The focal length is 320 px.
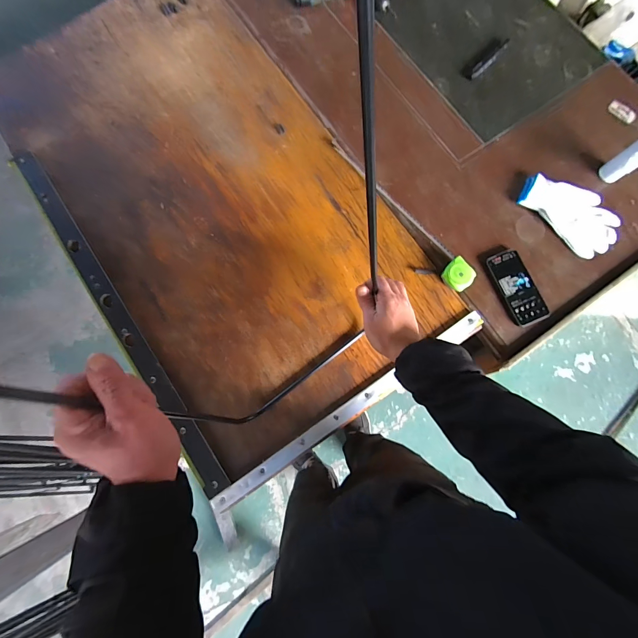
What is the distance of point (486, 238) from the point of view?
2.297ft

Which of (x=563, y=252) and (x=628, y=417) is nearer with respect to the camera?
(x=563, y=252)

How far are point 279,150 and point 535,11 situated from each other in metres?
0.76

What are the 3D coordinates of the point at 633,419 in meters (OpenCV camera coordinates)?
(1.364, 0.434, 1.374)

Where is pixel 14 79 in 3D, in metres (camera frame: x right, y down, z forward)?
(-0.719, -0.565, 0.748)

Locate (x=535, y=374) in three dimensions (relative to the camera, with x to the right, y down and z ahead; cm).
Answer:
(95.6, 24.7, 139.9)

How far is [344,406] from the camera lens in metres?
0.63

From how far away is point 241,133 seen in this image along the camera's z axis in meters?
0.74

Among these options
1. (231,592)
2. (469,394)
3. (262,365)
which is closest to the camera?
(469,394)

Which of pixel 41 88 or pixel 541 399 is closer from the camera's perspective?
pixel 41 88

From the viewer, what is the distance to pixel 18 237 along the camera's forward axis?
1429 millimetres

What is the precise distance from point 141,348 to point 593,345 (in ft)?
5.84

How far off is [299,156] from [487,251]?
473mm

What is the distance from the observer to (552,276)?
2.230ft

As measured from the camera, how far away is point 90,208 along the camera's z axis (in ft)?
2.33

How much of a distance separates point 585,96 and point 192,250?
1.03 metres

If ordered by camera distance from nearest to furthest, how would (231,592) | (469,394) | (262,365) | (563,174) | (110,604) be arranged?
1. (110,604)
2. (469,394)
3. (262,365)
4. (563,174)
5. (231,592)

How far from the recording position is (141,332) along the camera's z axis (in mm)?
665

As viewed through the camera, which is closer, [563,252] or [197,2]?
[563,252]

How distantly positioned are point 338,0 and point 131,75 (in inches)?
21.77

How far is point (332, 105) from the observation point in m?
0.76

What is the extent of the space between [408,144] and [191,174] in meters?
0.51

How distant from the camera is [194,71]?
0.77m
